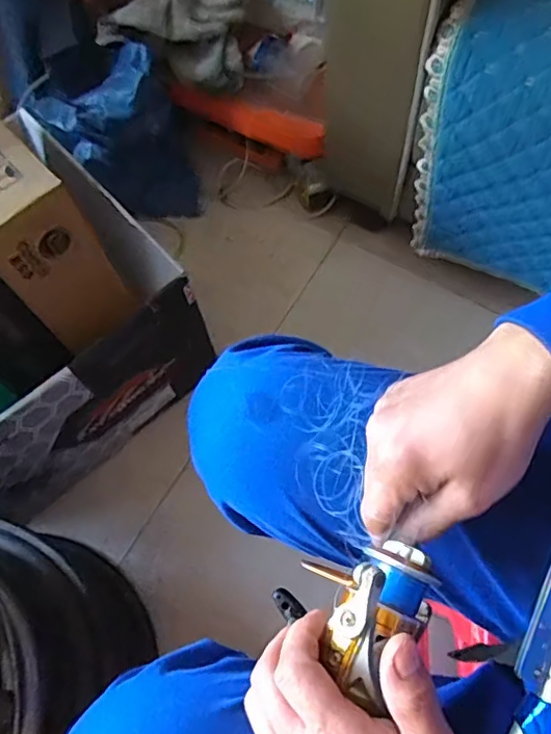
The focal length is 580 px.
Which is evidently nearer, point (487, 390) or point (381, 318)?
point (487, 390)

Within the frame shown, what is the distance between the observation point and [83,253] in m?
0.62

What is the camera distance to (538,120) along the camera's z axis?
61.4 cm

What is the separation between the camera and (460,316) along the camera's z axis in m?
0.95

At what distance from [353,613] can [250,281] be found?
2.565 ft

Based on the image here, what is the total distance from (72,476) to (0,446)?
0.19 m

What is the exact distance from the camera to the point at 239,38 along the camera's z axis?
886mm

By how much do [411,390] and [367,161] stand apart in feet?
1.93

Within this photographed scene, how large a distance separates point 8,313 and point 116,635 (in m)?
0.40

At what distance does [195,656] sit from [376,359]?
688mm

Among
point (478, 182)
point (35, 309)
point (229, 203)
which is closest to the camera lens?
point (35, 309)

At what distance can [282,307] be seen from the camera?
0.99 m

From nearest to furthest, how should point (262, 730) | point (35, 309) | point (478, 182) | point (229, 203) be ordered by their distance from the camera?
point (262, 730) < point (35, 309) < point (478, 182) < point (229, 203)

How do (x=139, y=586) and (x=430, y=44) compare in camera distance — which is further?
(x=139, y=586)

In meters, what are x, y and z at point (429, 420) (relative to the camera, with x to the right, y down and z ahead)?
(0.077, 0.028, 0.285)

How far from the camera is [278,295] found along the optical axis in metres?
0.99

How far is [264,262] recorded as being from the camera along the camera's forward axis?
100.7cm

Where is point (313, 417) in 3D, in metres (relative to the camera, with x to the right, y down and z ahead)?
(0.025, 0.033, 0.364)

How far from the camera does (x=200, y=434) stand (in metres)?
0.39

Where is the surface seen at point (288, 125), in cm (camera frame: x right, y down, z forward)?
(2.2, -34.3, 89.7)

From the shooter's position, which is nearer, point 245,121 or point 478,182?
point 478,182

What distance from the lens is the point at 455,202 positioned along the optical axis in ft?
2.53

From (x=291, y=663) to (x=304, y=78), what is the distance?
0.82m
